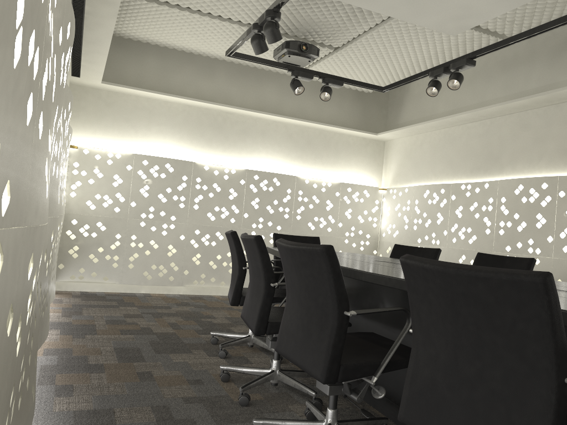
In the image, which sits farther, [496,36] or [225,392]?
[496,36]

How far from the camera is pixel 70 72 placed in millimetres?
4418

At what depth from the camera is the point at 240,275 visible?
2.93 meters

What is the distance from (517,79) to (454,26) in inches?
67.8

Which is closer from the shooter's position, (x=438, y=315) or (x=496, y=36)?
(x=438, y=315)

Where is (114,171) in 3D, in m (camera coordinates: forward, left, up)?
(4.83, 1.66, 0.41)

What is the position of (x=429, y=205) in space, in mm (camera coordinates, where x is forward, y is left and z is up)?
(5253, -1561, 74)

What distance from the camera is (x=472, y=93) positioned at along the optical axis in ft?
16.2

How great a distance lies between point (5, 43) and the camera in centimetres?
50

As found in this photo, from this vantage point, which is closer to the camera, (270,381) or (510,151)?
(270,381)

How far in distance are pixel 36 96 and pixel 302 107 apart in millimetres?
5130

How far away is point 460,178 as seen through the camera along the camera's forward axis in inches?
196

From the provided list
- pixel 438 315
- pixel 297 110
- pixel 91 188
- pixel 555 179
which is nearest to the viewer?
pixel 438 315

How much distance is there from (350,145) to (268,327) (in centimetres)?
418

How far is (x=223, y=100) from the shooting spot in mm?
5405

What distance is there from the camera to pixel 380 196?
6059 mm

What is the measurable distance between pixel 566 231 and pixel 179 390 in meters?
3.21

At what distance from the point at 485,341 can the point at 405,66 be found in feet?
13.8

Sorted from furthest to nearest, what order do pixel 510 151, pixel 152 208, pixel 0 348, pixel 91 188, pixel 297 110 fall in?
1. pixel 297 110
2. pixel 152 208
3. pixel 91 188
4. pixel 510 151
5. pixel 0 348

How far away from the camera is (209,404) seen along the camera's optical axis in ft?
7.04

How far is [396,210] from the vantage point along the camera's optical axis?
5786 millimetres

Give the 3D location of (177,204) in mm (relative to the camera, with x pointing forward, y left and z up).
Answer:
(5073, 1096, 83)

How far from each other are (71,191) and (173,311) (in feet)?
5.11
